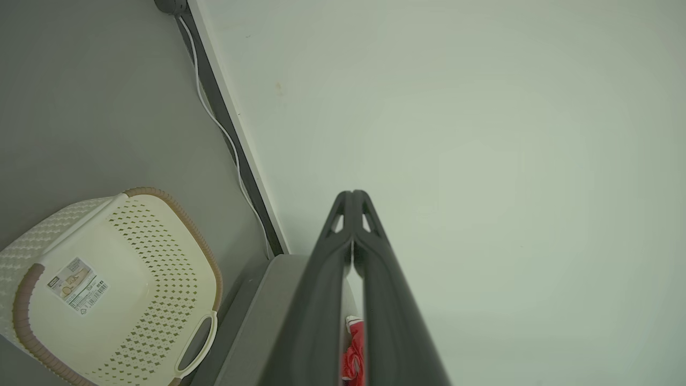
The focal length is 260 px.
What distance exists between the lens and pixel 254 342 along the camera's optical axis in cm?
51.9

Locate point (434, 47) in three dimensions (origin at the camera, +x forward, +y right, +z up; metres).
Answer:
(0.480, 0.172, 0.258)

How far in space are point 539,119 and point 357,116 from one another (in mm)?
361

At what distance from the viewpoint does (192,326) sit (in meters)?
0.410

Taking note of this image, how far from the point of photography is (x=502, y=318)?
751mm

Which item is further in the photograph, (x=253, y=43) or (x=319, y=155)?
(x=319, y=155)

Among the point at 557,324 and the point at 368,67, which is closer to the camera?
the point at 368,67

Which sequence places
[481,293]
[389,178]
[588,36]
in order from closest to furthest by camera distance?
1. [588,36]
2. [389,178]
3. [481,293]

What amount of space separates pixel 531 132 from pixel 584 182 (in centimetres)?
16.0

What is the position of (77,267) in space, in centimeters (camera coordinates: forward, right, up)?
(37.2, -39.8, -12.3)

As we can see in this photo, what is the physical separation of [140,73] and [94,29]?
89 mm

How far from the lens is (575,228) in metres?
0.581

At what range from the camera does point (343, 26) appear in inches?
19.05

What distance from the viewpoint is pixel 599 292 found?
0.640m

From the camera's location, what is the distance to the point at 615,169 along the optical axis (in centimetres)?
49.2

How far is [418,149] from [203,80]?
50.5 cm

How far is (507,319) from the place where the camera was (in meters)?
0.750

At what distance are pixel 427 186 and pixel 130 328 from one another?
0.633 m

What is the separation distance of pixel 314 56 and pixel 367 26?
11.9cm

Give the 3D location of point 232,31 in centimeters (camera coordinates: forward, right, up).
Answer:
(51.8, -22.2, 31.1)

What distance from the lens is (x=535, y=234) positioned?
609 millimetres

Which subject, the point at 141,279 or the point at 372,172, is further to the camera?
the point at 372,172

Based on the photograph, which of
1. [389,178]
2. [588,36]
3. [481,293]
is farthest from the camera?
[481,293]
